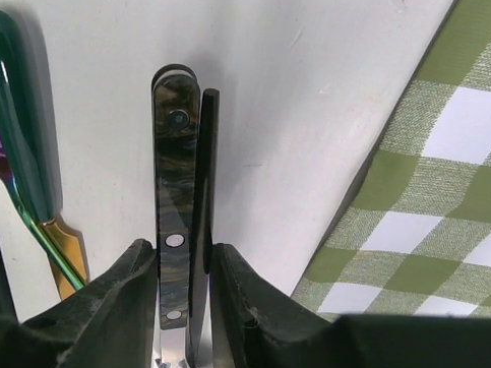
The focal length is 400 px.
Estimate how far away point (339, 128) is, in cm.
13.2
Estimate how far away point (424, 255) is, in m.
0.170
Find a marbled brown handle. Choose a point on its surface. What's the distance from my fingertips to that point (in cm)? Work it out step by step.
Where the fingertips would meet: at (183, 247), depth: about 14.9 cm
Marbled brown handle: at (176, 90), depth: about 9.9 cm
Ahead = object depth - fingertip depth = 9.9 - 14.9 = -5.0 cm
Right of the fingertips: about -0.1 cm
Down from the fingertips: about -4.5 cm
Straight-line distance = sqrt(ahead^2 + right^2 + down^2) = sqrt((-5.0)^2 + (-0.1)^2 + (-4.5)^2) = 6.7 cm
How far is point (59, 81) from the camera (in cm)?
12.8
